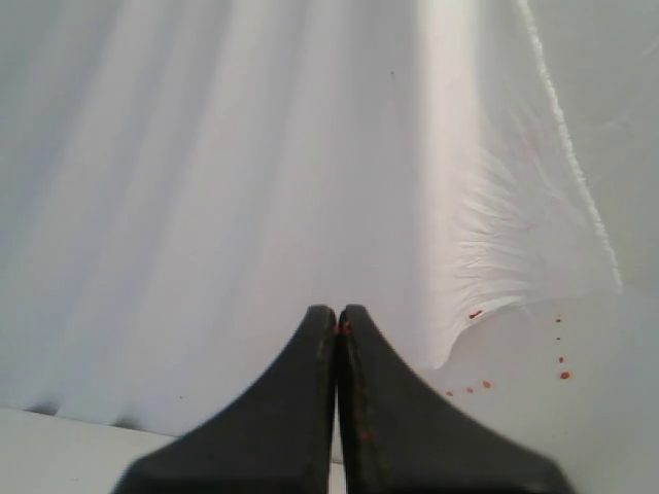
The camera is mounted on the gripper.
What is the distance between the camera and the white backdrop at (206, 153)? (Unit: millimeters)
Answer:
approximately 656 mm
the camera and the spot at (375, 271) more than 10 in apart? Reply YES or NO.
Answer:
YES
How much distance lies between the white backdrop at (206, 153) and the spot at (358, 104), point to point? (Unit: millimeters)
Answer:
approximately 225 mm
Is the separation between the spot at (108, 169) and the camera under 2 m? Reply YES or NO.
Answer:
YES
